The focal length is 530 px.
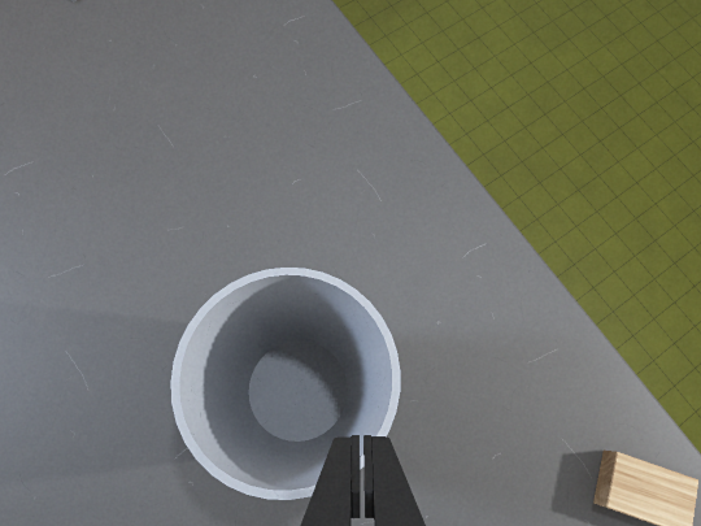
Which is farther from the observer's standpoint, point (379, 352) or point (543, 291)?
point (543, 291)

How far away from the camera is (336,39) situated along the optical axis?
0.341 m

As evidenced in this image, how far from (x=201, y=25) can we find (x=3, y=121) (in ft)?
0.428

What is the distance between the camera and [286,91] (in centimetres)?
32.9

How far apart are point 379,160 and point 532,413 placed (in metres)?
0.167

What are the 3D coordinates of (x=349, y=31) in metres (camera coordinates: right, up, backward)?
(0.000, 0.149, -0.344)

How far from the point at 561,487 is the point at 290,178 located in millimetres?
224

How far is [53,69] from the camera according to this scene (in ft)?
1.066

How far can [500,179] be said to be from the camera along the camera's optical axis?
1.014 metres

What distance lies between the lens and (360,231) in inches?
12.03

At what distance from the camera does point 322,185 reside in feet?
1.025

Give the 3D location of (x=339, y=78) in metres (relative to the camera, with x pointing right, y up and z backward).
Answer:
(-0.007, 0.115, -0.333)

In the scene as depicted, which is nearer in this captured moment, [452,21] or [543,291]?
[543,291]

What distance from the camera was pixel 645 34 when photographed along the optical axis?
44.41 inches

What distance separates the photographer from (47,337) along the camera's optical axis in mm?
280

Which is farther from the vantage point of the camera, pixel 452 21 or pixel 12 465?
pixel 452 21

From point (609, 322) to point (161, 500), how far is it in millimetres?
883
